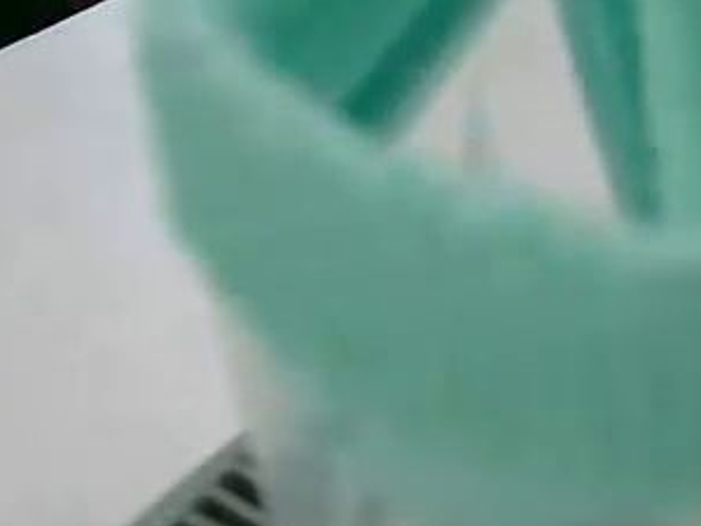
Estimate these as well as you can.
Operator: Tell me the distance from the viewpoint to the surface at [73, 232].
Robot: around 34.6 centimetres
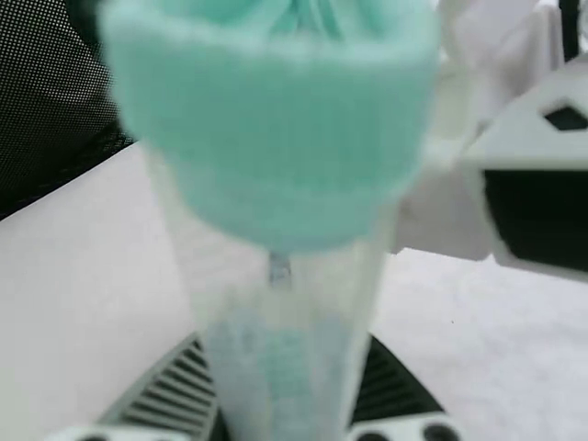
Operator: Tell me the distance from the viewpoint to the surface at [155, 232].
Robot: around 32.1 centimetres
